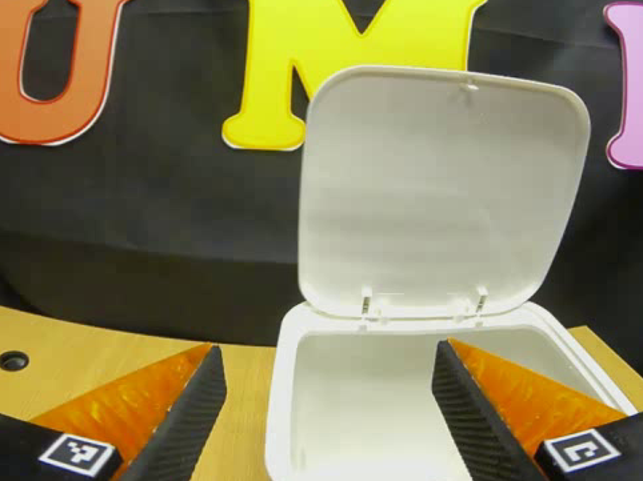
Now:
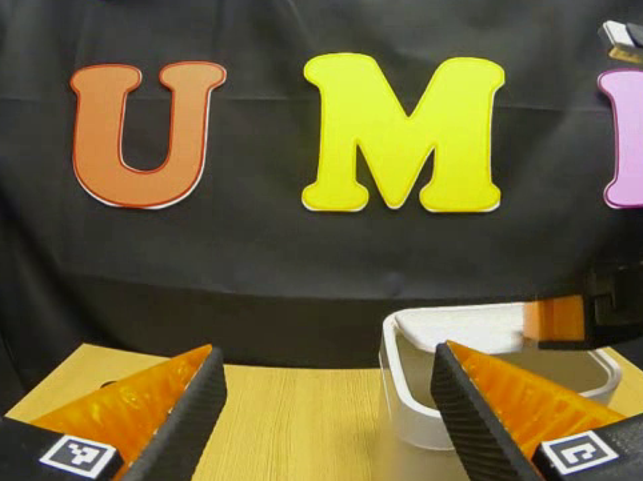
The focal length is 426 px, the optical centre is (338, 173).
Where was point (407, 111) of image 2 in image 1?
[360, 26]
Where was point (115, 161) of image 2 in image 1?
[14, 91]
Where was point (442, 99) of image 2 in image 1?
[405, 13]
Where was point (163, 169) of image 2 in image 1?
[63, 98]
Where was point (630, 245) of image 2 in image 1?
[634, 217]
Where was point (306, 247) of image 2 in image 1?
[226, 194]
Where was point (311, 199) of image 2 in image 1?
[234, 134]
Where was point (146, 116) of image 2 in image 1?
[49, 37]
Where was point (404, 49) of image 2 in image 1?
out of view
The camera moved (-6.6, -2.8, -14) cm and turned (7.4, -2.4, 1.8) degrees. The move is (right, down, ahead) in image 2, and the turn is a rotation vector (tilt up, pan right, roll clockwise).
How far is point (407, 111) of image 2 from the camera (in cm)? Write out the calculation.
In image 1: (360, 26)
Lens distortion: too large to triangulate
Depth ≈ 65.7 cm
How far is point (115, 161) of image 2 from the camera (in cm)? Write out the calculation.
In image 1: (14, 91)
Lens distortion: too large to triangulate
Depth ≈ 62.4 cm
